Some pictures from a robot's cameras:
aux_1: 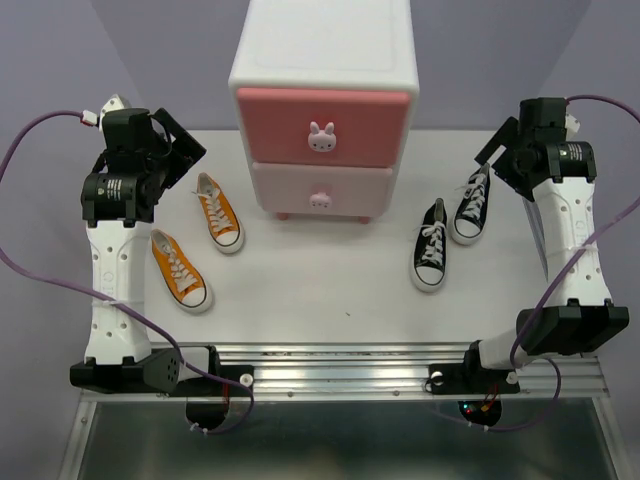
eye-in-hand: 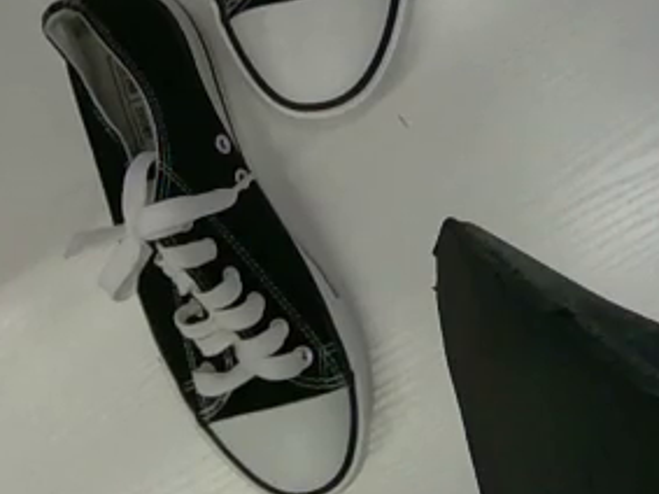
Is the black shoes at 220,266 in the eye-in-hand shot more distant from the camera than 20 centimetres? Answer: Yes.
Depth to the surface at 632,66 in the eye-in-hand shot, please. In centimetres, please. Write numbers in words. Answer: Forty-one centimetres.
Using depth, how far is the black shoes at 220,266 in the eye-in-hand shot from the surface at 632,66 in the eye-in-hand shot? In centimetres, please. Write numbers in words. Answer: Twenty centimetres.
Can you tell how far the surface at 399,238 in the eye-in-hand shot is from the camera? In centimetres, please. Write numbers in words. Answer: Forty-four centimetres.
